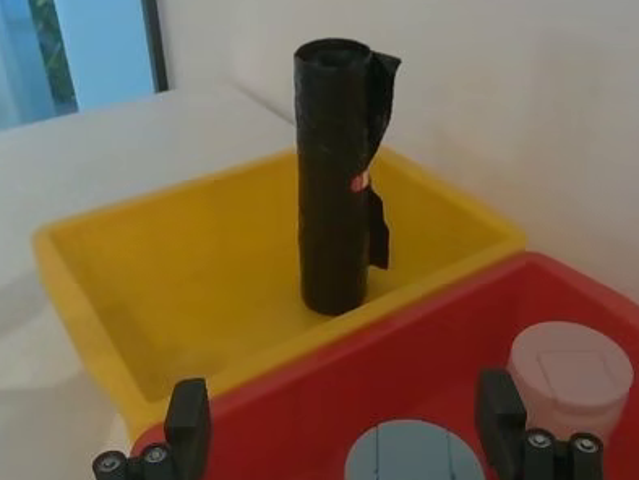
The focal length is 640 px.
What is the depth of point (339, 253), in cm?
37.2
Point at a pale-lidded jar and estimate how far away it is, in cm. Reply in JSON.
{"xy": [570, 373], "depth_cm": 25.7}
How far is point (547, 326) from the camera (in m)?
0.279
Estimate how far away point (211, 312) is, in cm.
41.0
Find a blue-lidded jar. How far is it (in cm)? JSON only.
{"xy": [406, 471], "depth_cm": 22.1}
